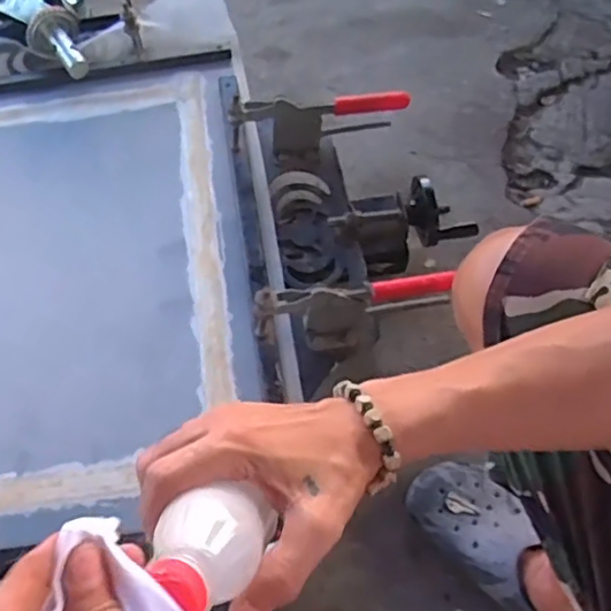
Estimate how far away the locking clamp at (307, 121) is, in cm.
99.5
